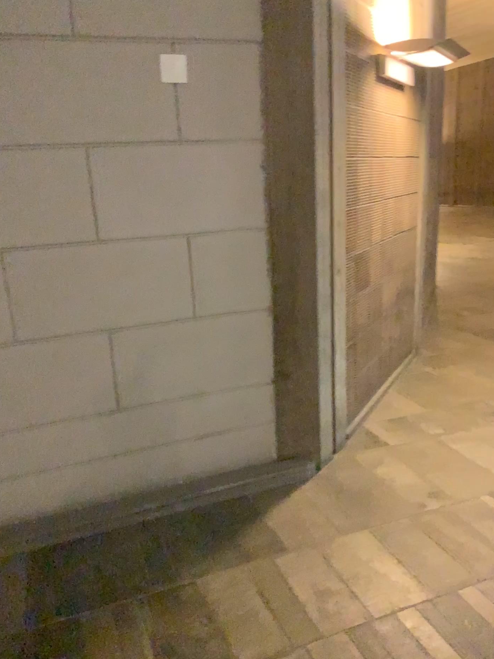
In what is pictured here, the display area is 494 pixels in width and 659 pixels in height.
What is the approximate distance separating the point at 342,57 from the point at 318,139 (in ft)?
1.67

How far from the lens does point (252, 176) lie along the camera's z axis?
8.64ft

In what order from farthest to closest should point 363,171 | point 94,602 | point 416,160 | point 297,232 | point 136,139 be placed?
point 416,160, point 363,171, point 297,232, point 136,139, point 94,602

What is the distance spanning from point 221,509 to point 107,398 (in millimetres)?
743

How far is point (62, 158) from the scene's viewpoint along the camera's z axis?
2.31 m

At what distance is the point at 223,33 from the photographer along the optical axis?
2.43 metres

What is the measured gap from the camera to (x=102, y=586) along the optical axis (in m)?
2.18

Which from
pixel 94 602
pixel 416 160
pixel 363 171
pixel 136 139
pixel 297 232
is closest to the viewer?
pixel 94 602

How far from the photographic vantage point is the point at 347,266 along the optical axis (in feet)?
9.93

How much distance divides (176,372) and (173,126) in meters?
1.13

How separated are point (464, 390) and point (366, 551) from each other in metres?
2.00

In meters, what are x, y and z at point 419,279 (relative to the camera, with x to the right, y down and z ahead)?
(1.43, -0.41, 4.65)

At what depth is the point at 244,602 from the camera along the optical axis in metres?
2.06

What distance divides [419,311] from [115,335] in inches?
119

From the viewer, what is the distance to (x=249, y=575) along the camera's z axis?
86.2 inches

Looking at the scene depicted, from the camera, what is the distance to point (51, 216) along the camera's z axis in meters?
2.35

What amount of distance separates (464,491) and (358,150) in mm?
1838

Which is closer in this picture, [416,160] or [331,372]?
[331,372]

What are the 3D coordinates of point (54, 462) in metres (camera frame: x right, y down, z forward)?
(-0.89, 0.61, 2.61)

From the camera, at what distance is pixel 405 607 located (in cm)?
199

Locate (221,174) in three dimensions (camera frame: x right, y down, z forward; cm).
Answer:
(-12, -71, 257)

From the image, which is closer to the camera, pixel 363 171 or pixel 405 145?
pixel 363 171
